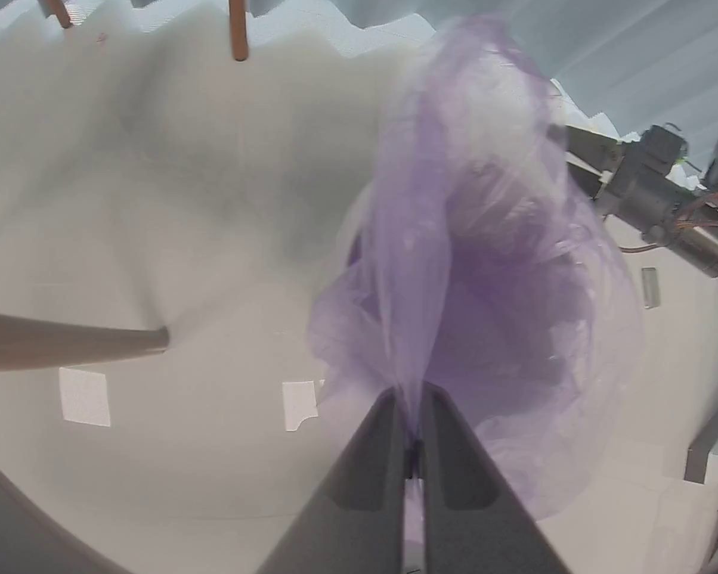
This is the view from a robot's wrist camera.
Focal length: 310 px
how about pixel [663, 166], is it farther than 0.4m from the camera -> no
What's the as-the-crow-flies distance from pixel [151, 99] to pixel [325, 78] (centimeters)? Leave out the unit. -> 27.2
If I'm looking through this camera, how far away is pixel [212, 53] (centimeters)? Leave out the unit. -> 37.8
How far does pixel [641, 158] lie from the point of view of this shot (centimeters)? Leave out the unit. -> 17.4
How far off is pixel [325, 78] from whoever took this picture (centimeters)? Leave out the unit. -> 43.0
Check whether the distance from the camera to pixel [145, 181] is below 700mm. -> yes
